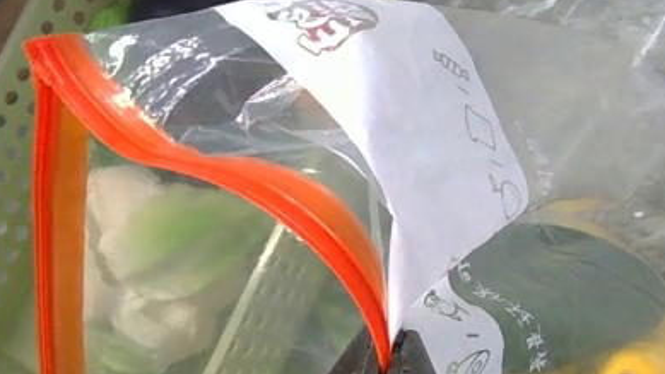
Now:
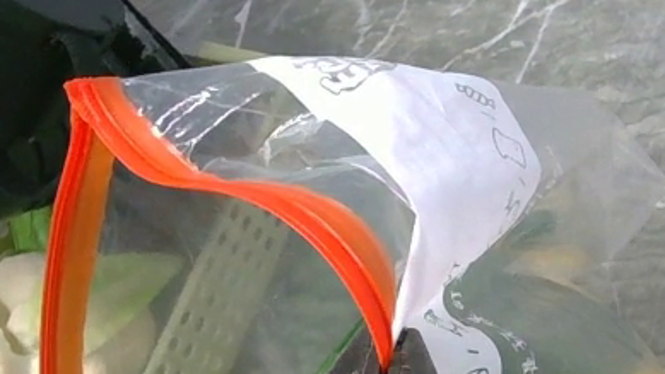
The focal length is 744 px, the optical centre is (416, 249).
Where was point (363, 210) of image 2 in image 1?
moved
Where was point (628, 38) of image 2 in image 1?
out of view
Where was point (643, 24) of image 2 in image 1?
out of view
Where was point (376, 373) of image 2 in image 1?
on the gripper
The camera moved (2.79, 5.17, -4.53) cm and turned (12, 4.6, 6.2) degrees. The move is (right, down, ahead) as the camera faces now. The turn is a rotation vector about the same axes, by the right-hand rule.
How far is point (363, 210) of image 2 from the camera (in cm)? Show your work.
Match in image 1: it moved, so can't triangulate
Depth ~ 12.7 cm
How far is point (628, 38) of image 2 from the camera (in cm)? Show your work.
Match in image 1: out of view, so can't triangulate
Depth ~ 44.9 cm
